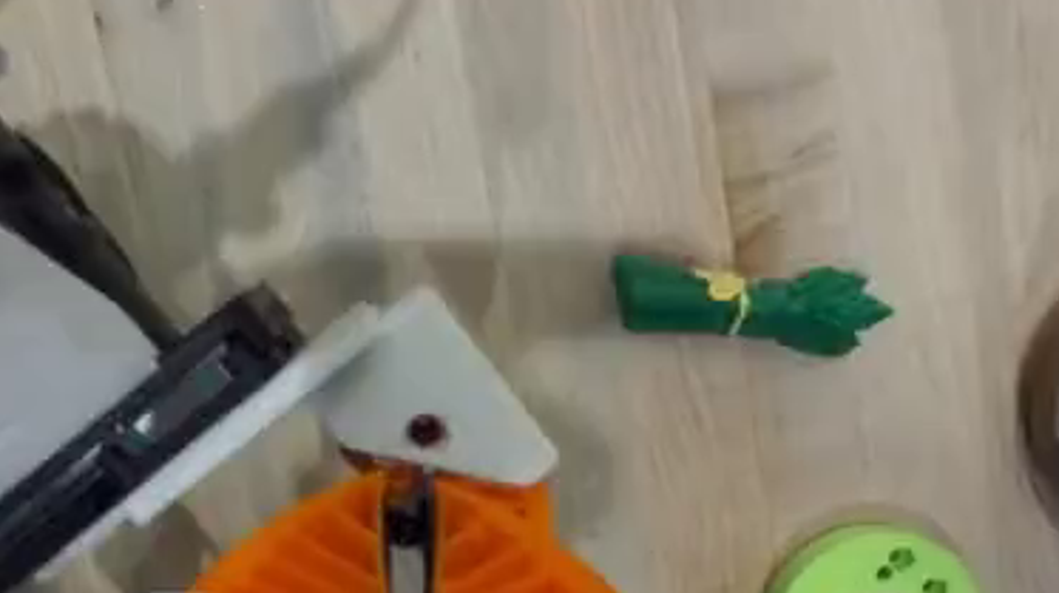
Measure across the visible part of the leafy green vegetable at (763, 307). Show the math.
Actual span ≈ 10.0 cm
Endpoints: (618, 298), (890, 315)
Span in pixels = sqrt((890 - 618)^2 + (315 - 298)^2) = 273 px
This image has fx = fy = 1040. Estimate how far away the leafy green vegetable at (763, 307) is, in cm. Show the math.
Distance from the camera = focal length * actual span / span in pixels = 1040 * 10.0 / 273 = 38.1 cm
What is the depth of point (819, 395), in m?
0.424
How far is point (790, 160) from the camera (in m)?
0.409
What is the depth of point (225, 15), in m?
0.401
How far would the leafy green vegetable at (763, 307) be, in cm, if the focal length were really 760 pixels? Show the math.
Distance from the camera = focal length * actual span / span in pixels = 760 * 10.0 / 273 = 27.8 cm
